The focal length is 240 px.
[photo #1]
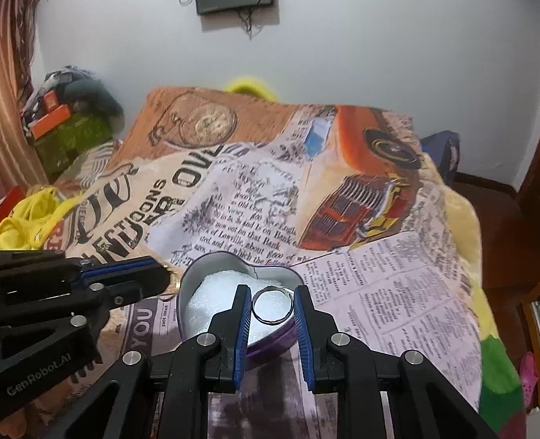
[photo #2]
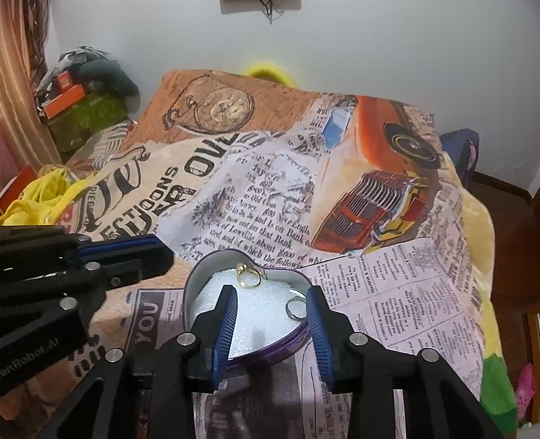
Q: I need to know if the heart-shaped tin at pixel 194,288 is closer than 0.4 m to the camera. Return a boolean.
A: true
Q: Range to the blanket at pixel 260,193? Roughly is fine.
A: 0.26 m
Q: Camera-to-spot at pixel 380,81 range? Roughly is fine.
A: 1.04 m
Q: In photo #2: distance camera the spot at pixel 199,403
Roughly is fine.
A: 0.13 m
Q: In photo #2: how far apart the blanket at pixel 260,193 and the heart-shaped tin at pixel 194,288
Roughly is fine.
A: 0.13 m
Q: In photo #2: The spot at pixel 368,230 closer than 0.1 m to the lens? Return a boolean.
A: false
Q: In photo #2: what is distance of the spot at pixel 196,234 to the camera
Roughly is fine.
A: 0.24 m
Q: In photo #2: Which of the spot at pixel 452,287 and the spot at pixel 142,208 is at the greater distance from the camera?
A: the spot at pixel 142,208
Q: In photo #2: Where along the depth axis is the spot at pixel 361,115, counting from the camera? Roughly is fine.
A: 0.53 m
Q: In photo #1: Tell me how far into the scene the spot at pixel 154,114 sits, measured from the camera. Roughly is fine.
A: 0.54 m
